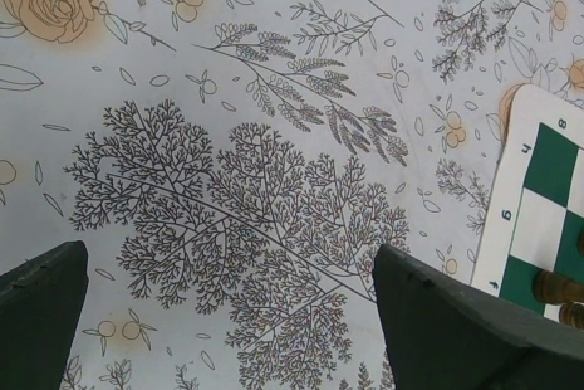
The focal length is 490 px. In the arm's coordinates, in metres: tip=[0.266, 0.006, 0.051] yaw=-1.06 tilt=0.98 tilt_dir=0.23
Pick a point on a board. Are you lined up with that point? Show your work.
Board: pixel (559, 150)
Going straight down, the gripper lands at: (185, 247)
Gap right in the picture ≈ 0.214 m
Gap up in the picture ≈ 0.053 m
Picture right, in the arm's axes = (cos(yaw), sin(yaw)) = (cos(-1.06), sin(-1.06)) = (0.489, -0.872)
Picture up, in the arm's axes = (-sin(yaw), cos(yaw)) = (0.872, 0.489)
Move = gap right × picture right + gap up × picture up = 0.214 × (0.489, -0.872) + 0.053 × (0.872, 0.489) = (0.151, -0.161) m
New position = tip + move = (0.266, 0.006) + (0.151, -0.161) = (0.417, -0.155) m
Length of the move = √(0.151² + (-0.161)²) = 0.221 m
Lined up (within 0.02 m)? 0.221 ≥ 0.02, so no
